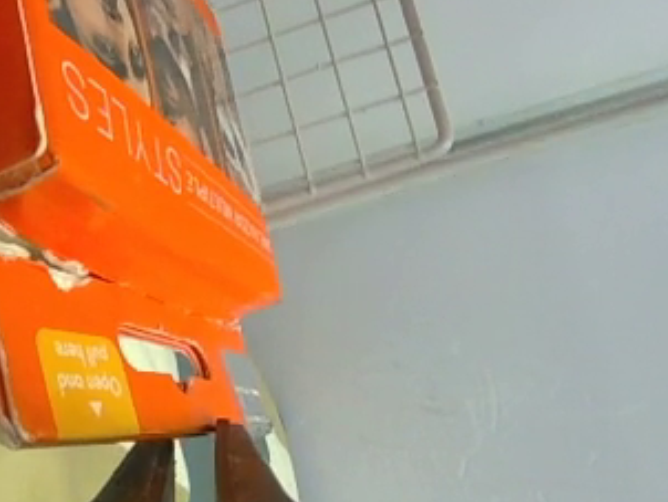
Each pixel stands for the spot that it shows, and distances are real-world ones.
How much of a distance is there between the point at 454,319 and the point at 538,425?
113 millimetres

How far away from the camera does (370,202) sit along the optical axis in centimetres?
81.6

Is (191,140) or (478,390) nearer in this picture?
(191,140)

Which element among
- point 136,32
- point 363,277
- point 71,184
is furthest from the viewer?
point 363,277

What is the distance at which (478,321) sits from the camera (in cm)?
76.7

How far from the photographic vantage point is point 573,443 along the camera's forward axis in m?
0.724

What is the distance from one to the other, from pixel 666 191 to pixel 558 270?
107 millimetres

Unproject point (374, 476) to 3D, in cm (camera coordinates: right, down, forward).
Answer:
(3.5, 19.4, 74.4)

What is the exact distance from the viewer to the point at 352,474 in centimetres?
74.9

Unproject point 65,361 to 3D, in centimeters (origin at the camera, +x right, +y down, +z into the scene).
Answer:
(-3.2, 1.3, 10.1)

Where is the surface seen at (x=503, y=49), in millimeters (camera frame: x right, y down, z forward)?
(139, -168, 781)

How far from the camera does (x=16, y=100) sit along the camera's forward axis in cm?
9.0

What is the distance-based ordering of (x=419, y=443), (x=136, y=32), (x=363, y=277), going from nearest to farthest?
1. (x=136, y=32)
2. (x=419, y=443)
3. (x=363, y=277)

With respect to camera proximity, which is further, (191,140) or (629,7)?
(629,7)

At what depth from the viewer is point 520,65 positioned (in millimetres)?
777

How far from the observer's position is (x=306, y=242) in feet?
2.683

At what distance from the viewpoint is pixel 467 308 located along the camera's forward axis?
77.2 cm

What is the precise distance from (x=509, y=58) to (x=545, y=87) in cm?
3.9

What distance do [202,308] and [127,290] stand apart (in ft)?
0.098

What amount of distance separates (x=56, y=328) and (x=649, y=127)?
75.3 cm

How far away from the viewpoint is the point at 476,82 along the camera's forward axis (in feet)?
2.563

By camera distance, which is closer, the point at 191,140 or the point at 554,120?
the point at 191,140

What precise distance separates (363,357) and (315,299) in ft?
0.230
